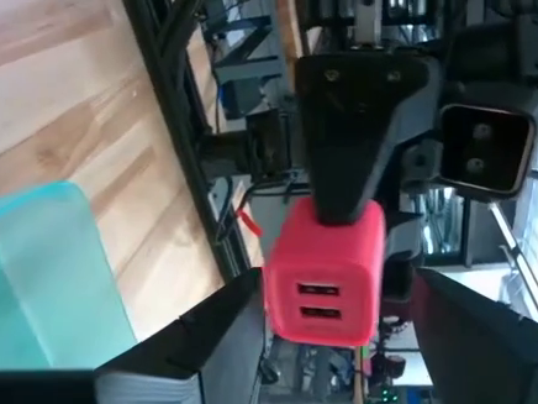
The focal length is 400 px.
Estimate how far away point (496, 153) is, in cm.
19.9
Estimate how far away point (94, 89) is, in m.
0.34
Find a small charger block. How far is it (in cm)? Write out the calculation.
Location: (325, 265)
Opposite edges: (316, 344), (327, 226)
Span in pixels = √((327 − 316)² + (344 − 226)²) = 119 px
True span ≈ 3.5 cm
Depth = focal length × true span ÷ span in pixels = 400 × 3.5 ÷ 119 = 11.8 cm
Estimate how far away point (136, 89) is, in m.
0.41
